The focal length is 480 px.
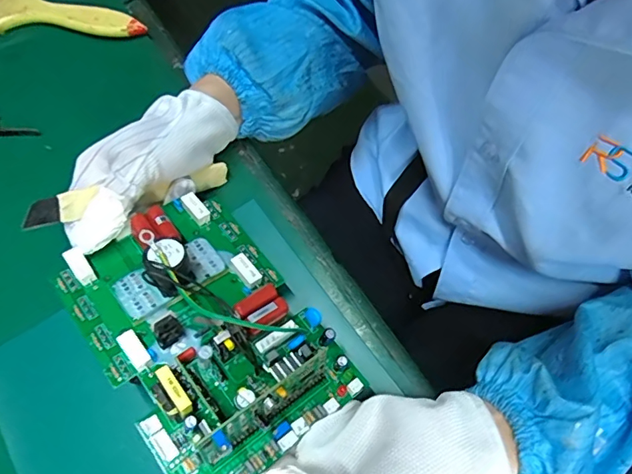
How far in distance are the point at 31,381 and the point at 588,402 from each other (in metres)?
0.335

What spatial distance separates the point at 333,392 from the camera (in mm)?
284

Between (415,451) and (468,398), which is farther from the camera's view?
(468,398)

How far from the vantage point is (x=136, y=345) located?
0.907 ft

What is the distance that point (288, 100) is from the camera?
0.377 m

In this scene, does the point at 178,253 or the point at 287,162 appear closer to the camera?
the point at 178,253

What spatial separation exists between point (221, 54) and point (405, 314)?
30.6cm

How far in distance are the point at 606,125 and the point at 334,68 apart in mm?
237

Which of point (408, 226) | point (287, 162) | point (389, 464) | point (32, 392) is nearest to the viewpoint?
point (389, 464)

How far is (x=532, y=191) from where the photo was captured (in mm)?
263

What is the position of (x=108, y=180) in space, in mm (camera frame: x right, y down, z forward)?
(-130, -35, 312)

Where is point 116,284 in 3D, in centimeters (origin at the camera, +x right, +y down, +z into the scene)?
(-12.0, 2.9, 29.8)

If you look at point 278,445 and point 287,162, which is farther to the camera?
point 287,162

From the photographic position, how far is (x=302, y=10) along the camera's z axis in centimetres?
39.2

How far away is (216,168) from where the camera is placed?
36.9 centimetres

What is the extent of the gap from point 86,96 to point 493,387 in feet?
1.415

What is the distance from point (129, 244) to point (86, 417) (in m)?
0.111

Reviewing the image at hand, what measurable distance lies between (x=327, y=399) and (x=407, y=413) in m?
0.047

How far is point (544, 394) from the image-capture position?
0.260 m

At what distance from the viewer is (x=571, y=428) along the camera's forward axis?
0.244 metres

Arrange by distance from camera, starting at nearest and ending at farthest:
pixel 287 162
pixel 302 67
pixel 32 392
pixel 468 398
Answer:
pixel 468 398
pixel 32 392
pixel 302 67
pixel 287 162

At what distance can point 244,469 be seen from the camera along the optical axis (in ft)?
0.837

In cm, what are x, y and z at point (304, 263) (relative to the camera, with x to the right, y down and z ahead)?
(-0.8, 2.0, 35.0)
